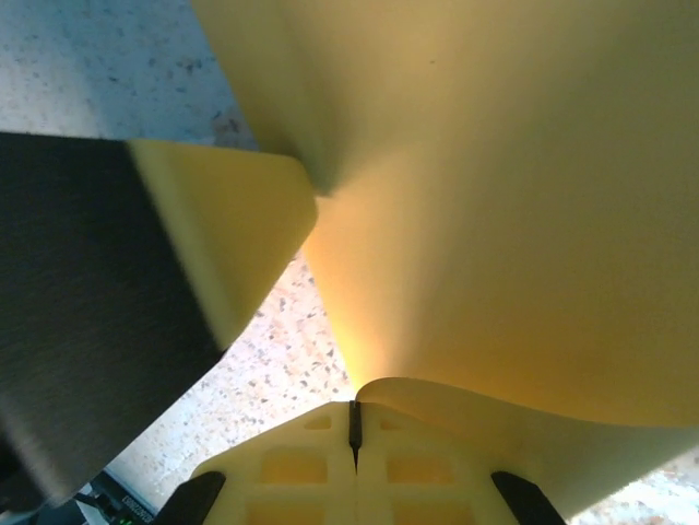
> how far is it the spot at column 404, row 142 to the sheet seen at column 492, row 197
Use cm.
2.0 centimetres.
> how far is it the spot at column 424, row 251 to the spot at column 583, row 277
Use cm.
3.1 centimetres.
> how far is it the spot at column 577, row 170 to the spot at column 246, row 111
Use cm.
7.5 centimetres.
